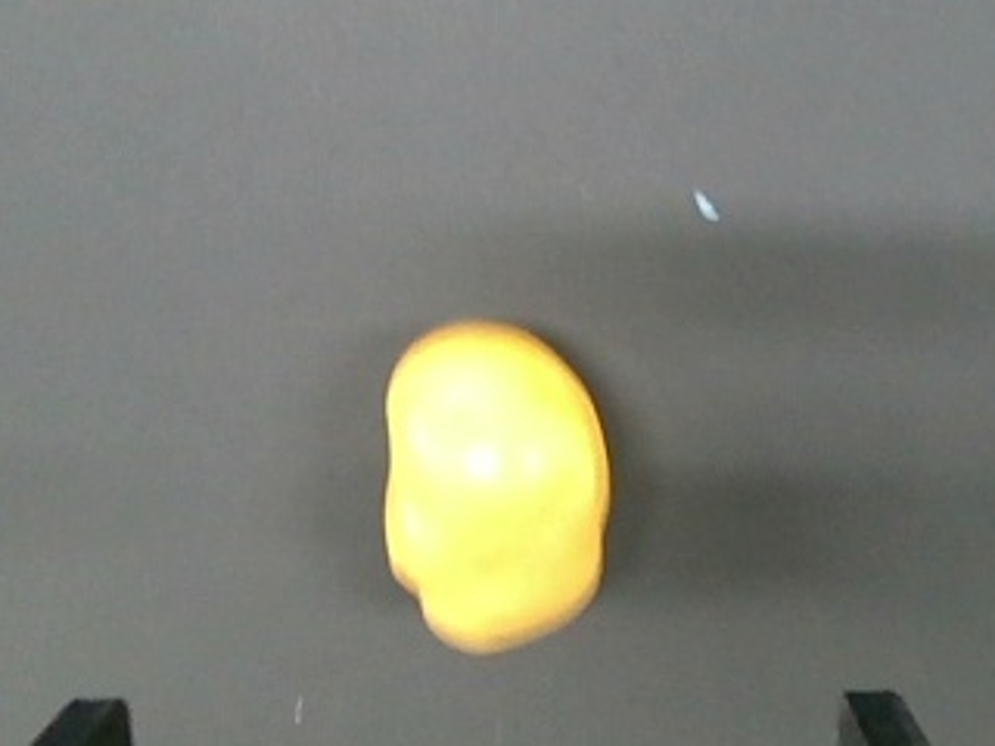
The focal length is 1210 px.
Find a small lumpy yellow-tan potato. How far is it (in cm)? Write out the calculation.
Location: (499, 492)
Edges: (497, 324), (497, 651)
Size in the image = 651 - 324 = 327 px
Real size ≈ 9.5 cm
Distance from the camera = focal length · real size / size in the image = 1210 · 9.5 / 327 = 35.2 cm
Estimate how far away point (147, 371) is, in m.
0.372
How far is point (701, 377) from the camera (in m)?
0.372
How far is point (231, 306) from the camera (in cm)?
36.7
